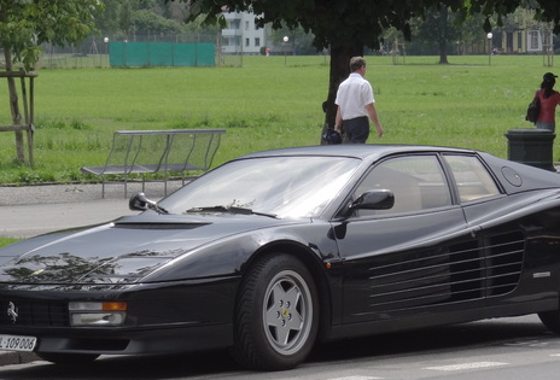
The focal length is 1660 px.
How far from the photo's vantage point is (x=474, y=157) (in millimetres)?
11321

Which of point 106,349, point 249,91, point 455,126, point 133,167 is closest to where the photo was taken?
point 106,349

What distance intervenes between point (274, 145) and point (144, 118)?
47.4 ft

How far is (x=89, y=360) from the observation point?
1060cm

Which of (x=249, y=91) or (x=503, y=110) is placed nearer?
(x=503, y=110)

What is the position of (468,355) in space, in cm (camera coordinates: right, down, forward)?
(119, 104, 1045)

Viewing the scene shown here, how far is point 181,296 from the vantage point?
30.5 ft

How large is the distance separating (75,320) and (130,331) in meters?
0.33

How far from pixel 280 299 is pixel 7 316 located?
1574 millimetres

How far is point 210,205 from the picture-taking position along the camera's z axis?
10.6 metres

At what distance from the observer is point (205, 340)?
9392 mm

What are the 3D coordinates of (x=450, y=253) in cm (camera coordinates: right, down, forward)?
(109, 41, 1055)

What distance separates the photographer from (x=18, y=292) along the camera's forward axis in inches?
373

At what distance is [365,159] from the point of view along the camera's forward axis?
35.1 feet

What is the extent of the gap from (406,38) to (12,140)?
52.2 feet

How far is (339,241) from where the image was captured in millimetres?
10018

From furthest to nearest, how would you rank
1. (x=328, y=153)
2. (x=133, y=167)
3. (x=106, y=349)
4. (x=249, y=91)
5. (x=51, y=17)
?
(x=249, y=91) → (x=51, y=17) → (x=133, y=167) → (x=328, y=153) → (x=106, y=349)

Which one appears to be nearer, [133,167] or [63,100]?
[133,167]

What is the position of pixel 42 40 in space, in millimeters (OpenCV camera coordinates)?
(-4315, -2723, 30231)

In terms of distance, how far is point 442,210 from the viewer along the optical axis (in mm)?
10713

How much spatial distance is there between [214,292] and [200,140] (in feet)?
50.6

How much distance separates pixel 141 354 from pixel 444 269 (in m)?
2.26

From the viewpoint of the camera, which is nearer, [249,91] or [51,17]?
[51,17]
